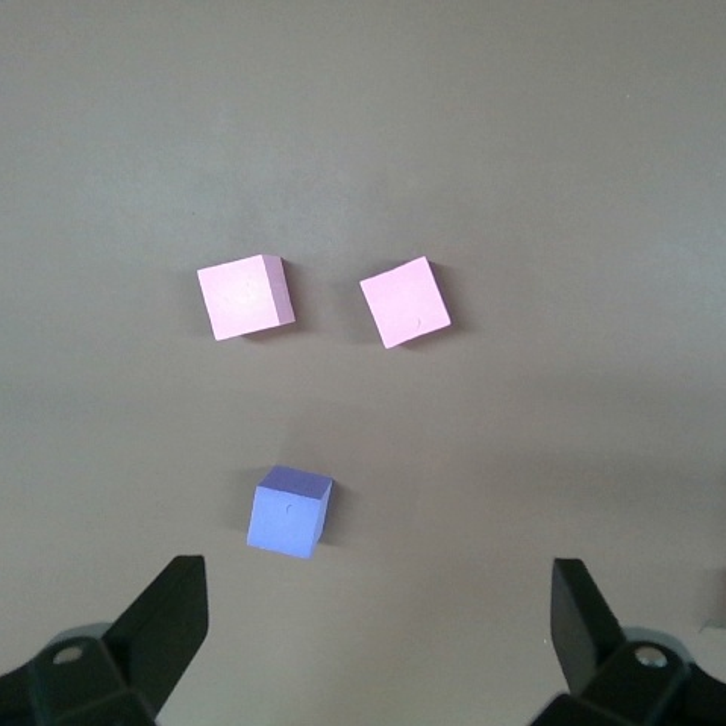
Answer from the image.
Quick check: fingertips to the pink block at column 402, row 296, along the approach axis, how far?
about 348 millimeters
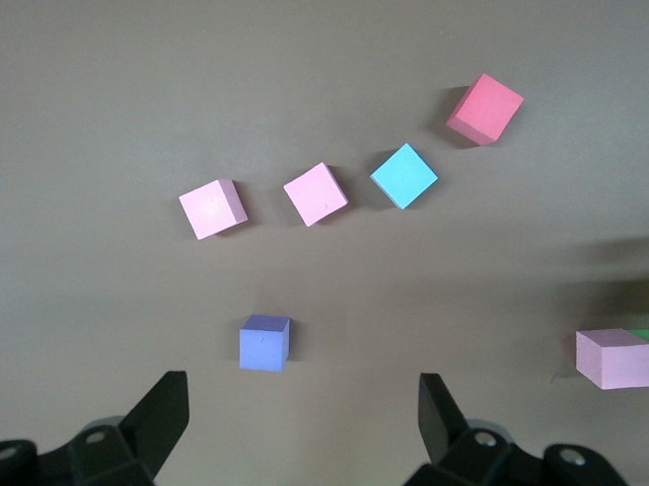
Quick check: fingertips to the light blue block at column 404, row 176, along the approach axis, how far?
about 343 millimeters
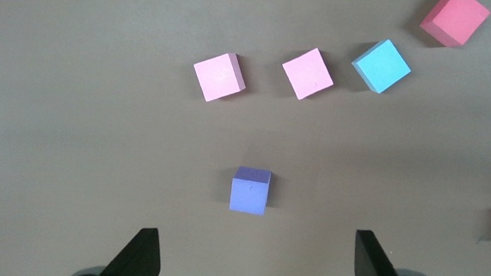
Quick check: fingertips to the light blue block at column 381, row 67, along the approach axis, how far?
about 357 millimeters
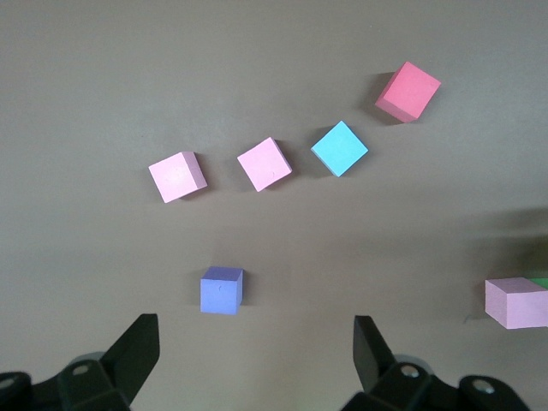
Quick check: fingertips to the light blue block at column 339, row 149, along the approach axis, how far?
about 341 millimeters
